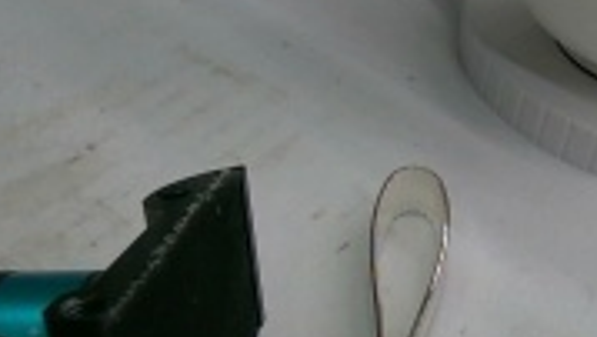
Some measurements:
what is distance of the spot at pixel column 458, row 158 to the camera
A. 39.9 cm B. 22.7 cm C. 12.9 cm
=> B
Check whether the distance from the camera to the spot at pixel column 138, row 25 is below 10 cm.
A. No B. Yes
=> A
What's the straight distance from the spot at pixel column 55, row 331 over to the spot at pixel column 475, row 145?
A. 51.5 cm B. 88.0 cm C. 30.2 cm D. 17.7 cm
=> D
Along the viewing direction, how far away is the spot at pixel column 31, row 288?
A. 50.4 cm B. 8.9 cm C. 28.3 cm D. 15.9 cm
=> B
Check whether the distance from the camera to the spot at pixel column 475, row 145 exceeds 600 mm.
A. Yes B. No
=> B
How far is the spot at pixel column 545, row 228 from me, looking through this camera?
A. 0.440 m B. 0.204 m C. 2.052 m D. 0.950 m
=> B
